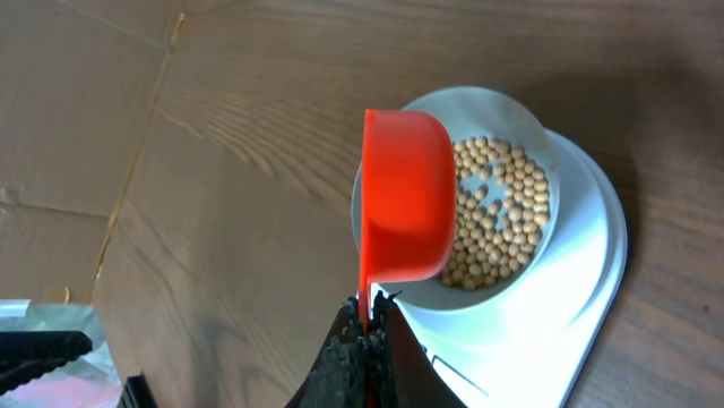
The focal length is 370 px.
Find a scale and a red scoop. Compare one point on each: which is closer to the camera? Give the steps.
Scale: at (506, 366), depth: about 21.4 cm
Red scoop: at (408, 163), depth: about 10.3 cm
Depths: 10.3 < 21.4
Closer to the camera: red scoop
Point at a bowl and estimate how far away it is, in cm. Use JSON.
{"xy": [476, 112], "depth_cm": 20.7}
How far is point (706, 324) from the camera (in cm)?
17.9
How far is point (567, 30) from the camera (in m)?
0.250
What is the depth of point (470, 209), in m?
0.221
